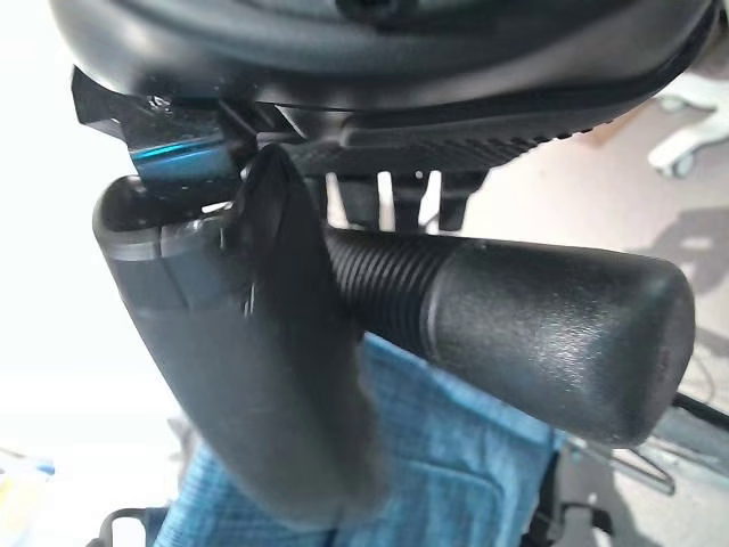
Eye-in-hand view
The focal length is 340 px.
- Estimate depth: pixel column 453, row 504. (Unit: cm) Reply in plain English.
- Pixel column 453, row 504 has a depth from the camera of 28.3 centimeters.
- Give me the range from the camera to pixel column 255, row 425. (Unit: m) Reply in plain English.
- The distance between the lens and pixel column 255, row 425 is 0.069 meters.
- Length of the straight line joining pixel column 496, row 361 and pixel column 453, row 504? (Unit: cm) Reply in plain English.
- The distance from pixel column 496, row 361 to pixel column 453, row 504 is 28.0 centimeters.
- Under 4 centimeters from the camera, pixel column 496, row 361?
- No.
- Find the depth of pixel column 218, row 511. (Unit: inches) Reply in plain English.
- Relative to the camera, pixel column 218, row 511 sits at a depth of 6.0 inches.
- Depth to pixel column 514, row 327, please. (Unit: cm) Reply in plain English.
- In this image, the depth of pixel column 514, row 327 is roughly 6.0 centimeters.
